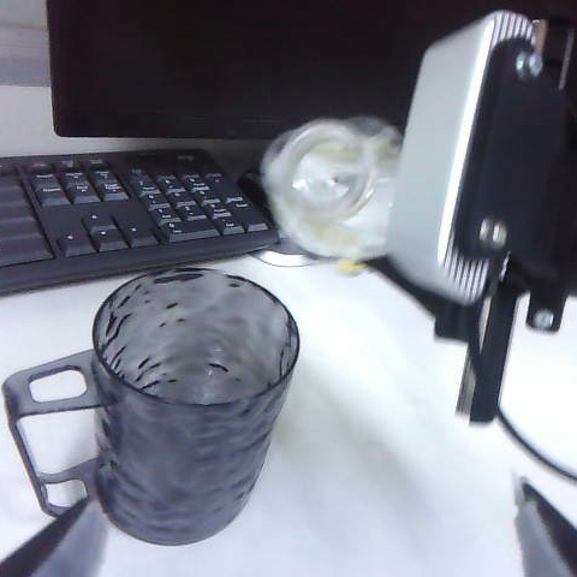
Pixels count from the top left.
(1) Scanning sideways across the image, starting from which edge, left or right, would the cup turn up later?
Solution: Right
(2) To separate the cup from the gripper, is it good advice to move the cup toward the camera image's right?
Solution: No
